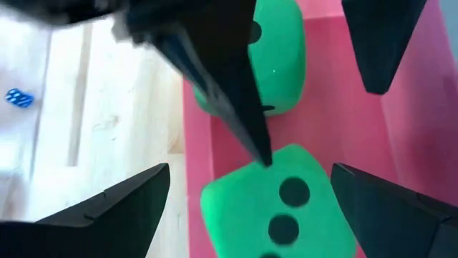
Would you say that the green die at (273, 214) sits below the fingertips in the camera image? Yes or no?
yes
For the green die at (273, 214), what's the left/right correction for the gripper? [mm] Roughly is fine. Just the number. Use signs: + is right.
13
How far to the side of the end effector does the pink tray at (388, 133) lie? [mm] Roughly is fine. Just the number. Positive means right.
135
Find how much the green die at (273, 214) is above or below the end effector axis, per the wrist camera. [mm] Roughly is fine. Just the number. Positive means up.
-32
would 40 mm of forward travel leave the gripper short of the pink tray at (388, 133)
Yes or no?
yes
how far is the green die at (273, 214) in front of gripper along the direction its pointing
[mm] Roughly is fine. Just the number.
8
